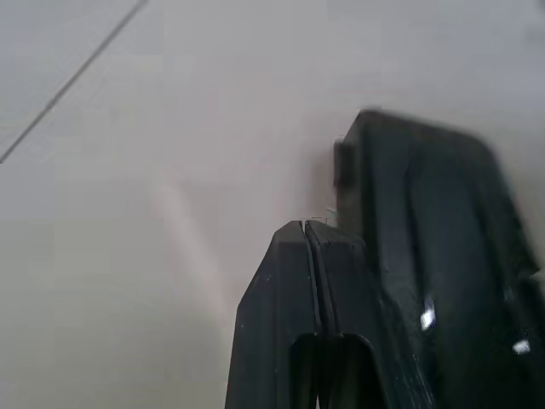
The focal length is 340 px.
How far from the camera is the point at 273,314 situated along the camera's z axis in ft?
0.20

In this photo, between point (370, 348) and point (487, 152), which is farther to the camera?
point (487, 152)

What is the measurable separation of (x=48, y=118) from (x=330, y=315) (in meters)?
0.17

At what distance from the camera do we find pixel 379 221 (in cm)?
12.3

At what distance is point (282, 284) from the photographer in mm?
64

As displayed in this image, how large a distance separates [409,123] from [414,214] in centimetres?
5.0

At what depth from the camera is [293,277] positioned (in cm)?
6.6

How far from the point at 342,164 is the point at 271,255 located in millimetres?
94

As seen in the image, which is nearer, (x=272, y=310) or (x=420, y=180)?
(x=272, y=310)

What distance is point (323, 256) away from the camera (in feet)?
0.23

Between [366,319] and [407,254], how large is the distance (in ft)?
0.22

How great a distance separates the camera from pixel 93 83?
18.1 cm

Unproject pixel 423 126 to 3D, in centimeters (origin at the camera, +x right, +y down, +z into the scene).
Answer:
(7.1, -3.7, 15.7)

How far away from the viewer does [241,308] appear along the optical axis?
64mm

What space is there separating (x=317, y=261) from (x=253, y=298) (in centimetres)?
1.5

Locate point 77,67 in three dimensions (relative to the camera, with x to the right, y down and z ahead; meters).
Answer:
(-0.109, -0.077, 0.185)

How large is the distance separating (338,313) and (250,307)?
0.02m

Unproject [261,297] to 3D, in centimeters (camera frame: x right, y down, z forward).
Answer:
(-0.2, 1.8, 6.4)

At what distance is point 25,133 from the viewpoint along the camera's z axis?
0.16 metres

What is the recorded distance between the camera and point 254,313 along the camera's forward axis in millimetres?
62

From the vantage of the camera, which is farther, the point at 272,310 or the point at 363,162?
the point at 363,162
